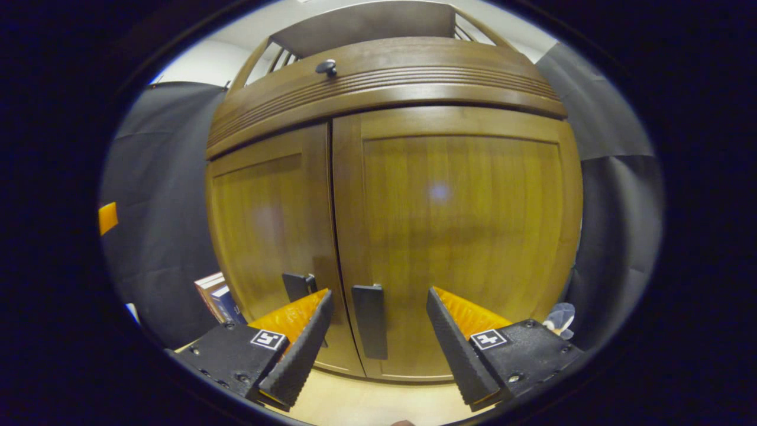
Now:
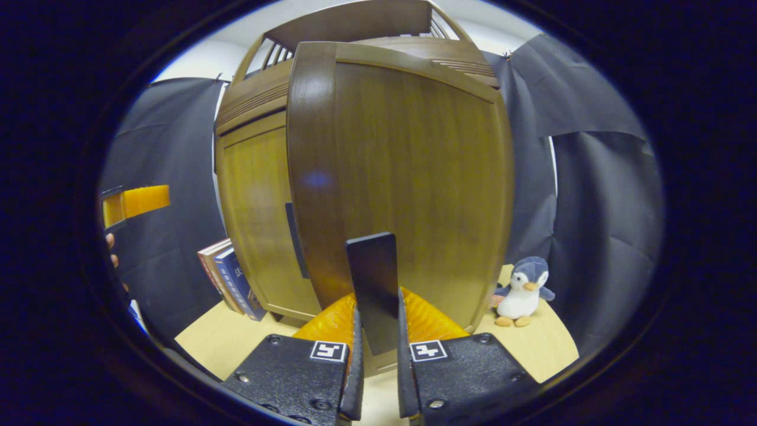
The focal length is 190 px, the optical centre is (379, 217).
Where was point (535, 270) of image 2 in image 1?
[563, 317]
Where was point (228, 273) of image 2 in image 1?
[226, 310]
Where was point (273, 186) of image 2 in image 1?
[267, 236]
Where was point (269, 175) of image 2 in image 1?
[261, 221]
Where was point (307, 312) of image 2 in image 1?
hidden
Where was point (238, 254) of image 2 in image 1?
[235, 298]
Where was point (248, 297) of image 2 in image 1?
hidden
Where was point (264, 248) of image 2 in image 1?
[262, 300]
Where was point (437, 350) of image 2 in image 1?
on the gripper
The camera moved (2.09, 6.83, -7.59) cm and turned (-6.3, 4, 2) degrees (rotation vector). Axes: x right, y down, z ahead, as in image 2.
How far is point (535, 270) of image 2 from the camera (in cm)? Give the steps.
In image 1: (563, 317)
Lens distortion: too large to triangulate
Depth by eye ~ 31.1 cm
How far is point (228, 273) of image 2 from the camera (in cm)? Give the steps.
In image 1: (226, 310)
Lens distortion: too large to triangulate
Depth by eye ~ 35.7 cm
